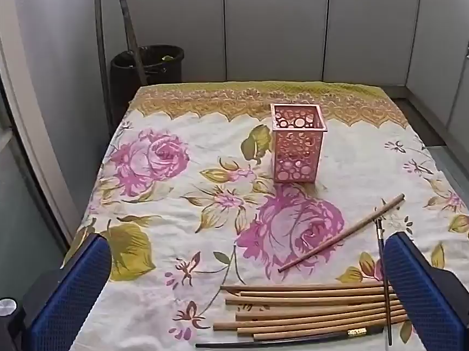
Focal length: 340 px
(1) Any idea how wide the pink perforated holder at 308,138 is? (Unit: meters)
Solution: About 0.071 m.
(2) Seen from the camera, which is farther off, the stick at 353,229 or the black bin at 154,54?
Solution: The black bin.
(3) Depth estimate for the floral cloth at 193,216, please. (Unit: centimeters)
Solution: About 45.9 cm.
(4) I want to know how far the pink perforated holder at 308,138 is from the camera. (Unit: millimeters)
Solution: About 474 mm.
